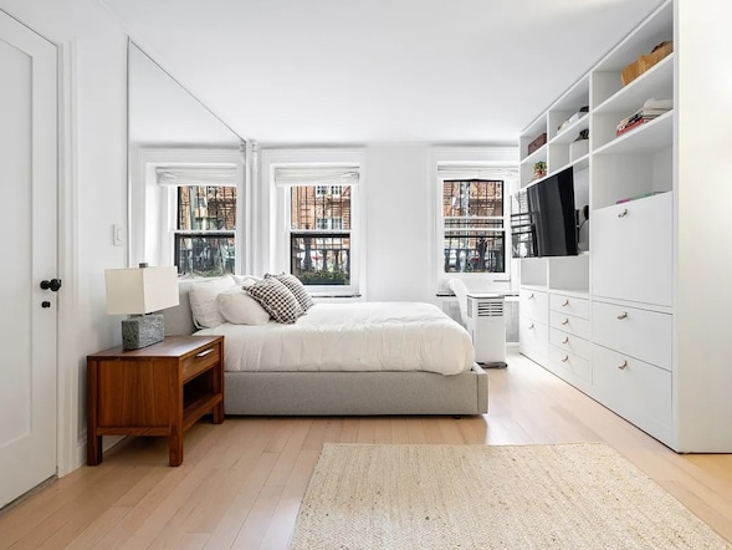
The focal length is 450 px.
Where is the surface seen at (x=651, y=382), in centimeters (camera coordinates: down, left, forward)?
(62, -166, 260)

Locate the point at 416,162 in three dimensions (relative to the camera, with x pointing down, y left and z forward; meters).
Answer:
(-1.33, -0.60, 5.28)

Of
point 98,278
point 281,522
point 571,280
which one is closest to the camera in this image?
point 281,522

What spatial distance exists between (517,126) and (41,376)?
4558 millimetres

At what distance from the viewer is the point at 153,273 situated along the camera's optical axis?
7.73 feet

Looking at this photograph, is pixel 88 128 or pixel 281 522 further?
pixel 88 128

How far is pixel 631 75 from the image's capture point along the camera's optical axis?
115 inches

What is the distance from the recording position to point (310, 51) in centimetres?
301

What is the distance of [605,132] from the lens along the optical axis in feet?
11.0

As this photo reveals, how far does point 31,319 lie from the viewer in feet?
6.58

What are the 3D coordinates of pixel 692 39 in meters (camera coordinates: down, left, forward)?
(-1.25, -1.73, 2.37)

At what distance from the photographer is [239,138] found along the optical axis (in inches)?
188

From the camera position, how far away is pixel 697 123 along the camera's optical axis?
2.37 meters

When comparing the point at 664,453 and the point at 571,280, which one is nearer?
the point at 664,453

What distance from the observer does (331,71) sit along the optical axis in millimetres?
3320

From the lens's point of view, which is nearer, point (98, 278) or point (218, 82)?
point (98, 278)

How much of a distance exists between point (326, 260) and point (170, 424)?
11.3 feet

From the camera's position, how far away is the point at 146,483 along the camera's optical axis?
206cm

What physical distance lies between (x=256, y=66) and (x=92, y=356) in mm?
2251

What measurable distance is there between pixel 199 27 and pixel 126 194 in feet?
3.67

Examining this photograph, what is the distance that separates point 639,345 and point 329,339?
1.91 metres

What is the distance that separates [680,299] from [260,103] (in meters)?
3.45

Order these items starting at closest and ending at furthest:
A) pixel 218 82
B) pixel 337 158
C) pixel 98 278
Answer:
pixel 98 278 → pixel 218 82 → pixel 337 158
